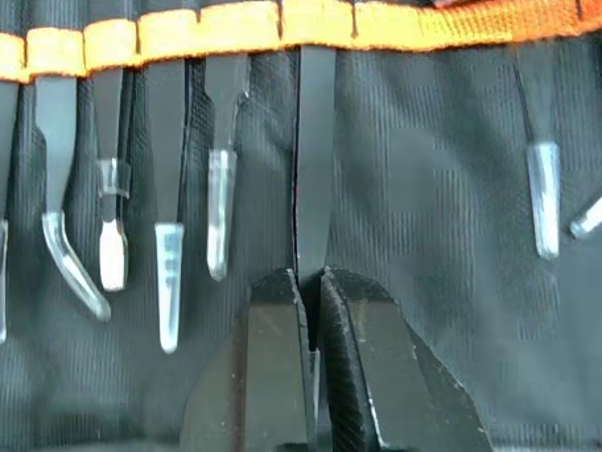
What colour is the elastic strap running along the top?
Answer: Orange
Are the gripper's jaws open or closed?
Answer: Closed, or nearly so
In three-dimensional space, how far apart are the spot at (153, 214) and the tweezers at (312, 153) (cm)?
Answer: 3.8cm
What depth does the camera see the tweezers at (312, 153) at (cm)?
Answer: 11.3cm
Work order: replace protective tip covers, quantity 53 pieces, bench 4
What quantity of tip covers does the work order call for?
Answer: 53 pieces
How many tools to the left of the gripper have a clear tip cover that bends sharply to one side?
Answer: There is one with a bent cover.
